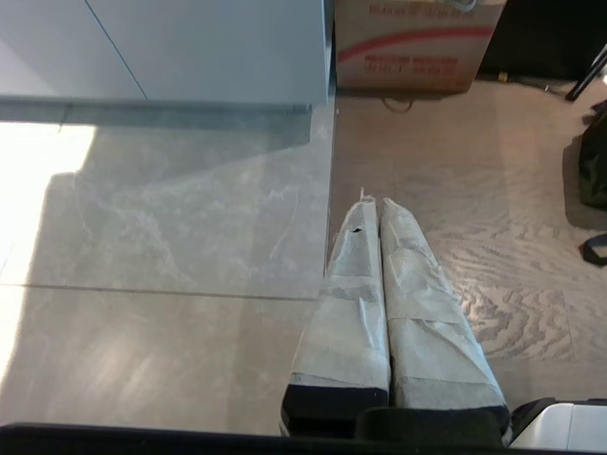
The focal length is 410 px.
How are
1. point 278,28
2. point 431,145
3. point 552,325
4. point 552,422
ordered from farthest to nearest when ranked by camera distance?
point 431,145 > point 552,325 > point 278,28 > point 552,422

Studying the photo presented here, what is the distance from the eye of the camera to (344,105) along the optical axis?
0.90 meters

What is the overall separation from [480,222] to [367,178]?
9.41 inches

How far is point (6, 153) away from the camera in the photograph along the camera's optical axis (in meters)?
0.93

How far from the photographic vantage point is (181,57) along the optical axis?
0.70m

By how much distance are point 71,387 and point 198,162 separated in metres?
0.47

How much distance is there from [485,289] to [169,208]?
62.2 cm

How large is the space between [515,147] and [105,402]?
906mm

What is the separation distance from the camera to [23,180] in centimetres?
89.5

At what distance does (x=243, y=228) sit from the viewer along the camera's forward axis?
0.80m

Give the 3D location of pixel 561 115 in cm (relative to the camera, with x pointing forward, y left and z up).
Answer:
(84.0, -57.0, 24.8)

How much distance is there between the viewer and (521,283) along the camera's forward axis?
70.1 cm

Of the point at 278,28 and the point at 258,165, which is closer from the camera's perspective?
the point at 278,28

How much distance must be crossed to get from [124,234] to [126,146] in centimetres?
20.9

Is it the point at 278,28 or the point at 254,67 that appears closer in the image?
the point at 278,28

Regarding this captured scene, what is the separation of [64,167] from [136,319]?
0.39 metres

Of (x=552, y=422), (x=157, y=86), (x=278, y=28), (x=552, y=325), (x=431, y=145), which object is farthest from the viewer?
(x=431, y=145)

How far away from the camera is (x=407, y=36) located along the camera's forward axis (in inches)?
30.17

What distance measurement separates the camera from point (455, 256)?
2.407 ft

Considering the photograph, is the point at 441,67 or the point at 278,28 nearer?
the point at 278,28

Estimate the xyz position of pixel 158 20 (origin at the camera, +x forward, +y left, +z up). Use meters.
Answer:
(0.634, 0.215, 0.312)

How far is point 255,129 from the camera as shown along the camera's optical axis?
89.1 cm

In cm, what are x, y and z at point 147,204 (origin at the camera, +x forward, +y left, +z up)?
(83.8, 30.4, 4.6)
